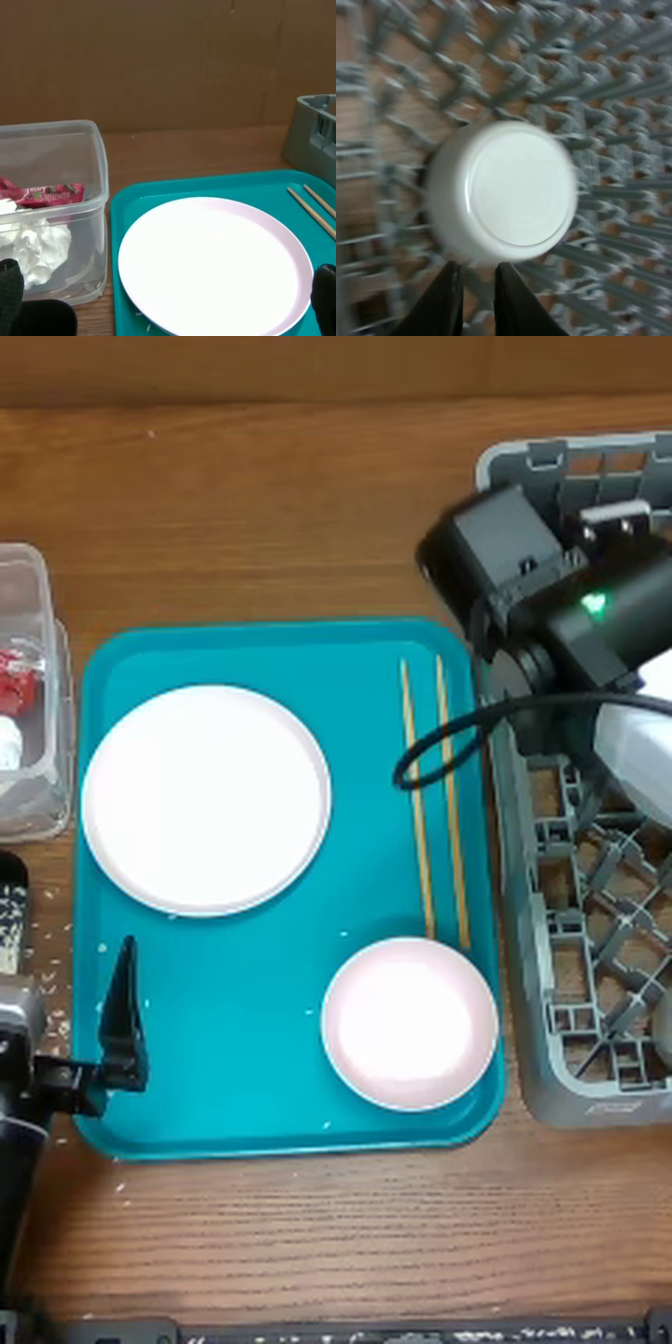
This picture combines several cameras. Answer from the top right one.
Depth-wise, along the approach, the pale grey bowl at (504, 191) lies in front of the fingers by 106 millimeters.
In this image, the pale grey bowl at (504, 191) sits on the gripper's right.
